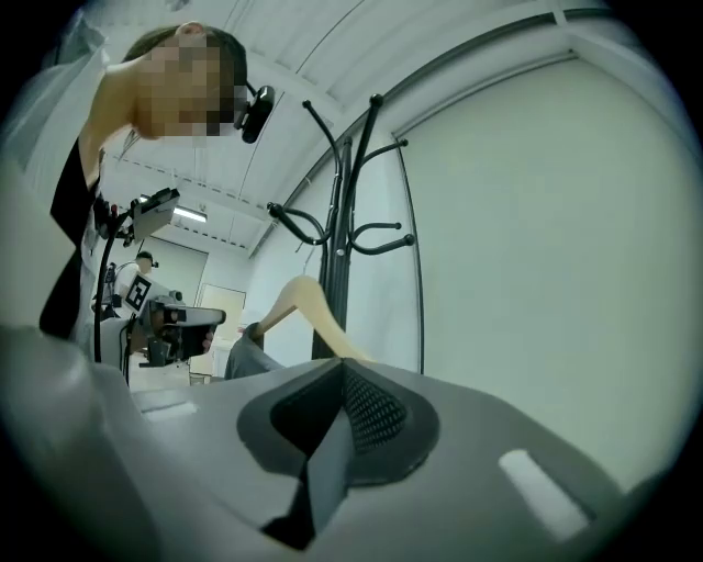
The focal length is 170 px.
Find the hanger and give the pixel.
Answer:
(302, 310)

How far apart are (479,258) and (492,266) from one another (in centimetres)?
5.8

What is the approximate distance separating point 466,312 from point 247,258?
480.1cm

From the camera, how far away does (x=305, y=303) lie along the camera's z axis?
0.715 feet

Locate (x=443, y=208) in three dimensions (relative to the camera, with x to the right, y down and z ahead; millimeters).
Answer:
(440, -335, 690)

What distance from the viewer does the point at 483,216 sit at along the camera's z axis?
54.2 cm

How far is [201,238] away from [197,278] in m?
1.031

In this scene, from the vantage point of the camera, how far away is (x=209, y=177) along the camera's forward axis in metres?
1.743

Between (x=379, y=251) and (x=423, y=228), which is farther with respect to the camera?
(x=423, y=228)

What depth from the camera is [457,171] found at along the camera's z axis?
65.4cm

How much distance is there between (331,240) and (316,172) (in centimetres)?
187.2

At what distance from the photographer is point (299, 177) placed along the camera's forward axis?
67.03 inches

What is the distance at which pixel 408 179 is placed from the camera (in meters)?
0.893

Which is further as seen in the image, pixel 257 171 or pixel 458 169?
pixel 257 171

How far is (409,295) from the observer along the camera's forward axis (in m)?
0.659

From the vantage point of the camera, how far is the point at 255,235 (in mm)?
3409

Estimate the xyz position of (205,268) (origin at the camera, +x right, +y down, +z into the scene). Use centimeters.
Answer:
(-355.9, -25.8, 333.8)

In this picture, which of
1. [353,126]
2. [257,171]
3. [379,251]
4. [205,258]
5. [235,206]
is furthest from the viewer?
[205,258]
